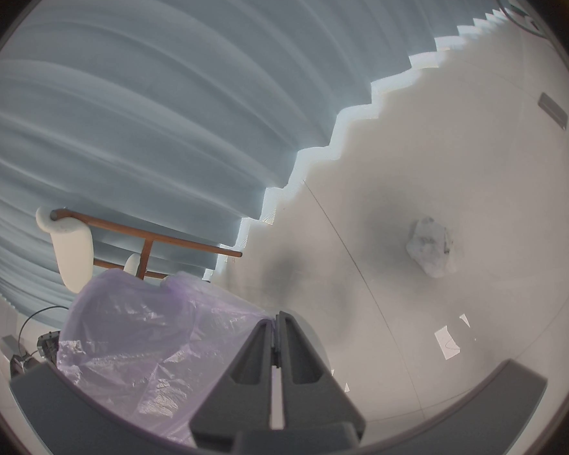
Report the depth value at the surface at [145, 141].
1. 35.0 cm
2. 23.9 cm
Answer:
1
what depth is the surface at [296, 270] at
1. 35.0 cm
2. 49.0 cm
Answer:
2
What depth would a depth sensor at the camera report for the surface at [305, 182]?
1. 40.1 cm
2. 56.9 cm
Answer:
2
